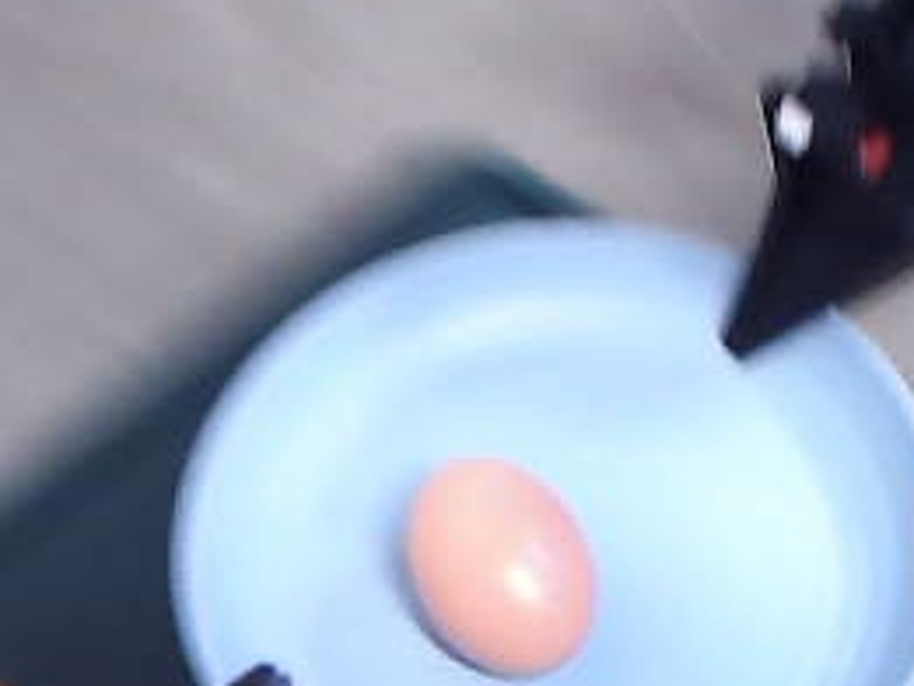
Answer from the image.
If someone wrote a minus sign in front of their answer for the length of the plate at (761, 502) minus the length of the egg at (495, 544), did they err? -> yes
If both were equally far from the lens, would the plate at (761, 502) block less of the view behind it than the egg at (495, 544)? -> no
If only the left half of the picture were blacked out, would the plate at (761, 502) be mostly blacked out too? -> no
